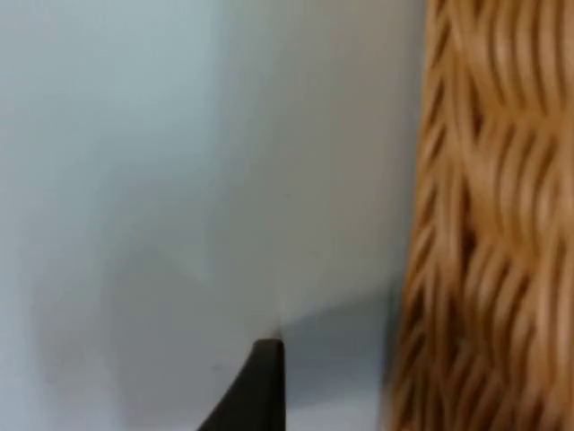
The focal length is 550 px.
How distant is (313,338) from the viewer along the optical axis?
128 millimetres

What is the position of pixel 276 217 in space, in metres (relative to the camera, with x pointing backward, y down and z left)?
(-0.121, -0.002, 0.003)

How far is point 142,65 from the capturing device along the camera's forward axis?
0.335ft

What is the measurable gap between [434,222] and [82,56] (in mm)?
74

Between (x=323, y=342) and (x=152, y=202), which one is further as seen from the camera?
(x=323, y=342)

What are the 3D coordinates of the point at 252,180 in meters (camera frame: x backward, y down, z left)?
(-0.117, -0.010, 0.008)

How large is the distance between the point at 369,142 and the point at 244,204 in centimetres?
3.1

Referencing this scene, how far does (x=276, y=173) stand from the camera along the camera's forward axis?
118 mm

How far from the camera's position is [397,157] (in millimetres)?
122

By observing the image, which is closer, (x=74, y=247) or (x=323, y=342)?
(x=74, y=247)

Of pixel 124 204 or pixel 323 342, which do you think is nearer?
pixel 124 204

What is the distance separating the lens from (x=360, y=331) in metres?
0.13

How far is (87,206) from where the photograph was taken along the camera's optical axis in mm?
102

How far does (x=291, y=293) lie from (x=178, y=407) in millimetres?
34

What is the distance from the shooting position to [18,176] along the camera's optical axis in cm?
9.6

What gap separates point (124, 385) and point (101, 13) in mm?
71

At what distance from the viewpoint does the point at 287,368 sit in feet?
0.42

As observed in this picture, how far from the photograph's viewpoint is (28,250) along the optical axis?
9.9 cm

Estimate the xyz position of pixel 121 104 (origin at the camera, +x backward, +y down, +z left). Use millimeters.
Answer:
(-102, -22, 31)
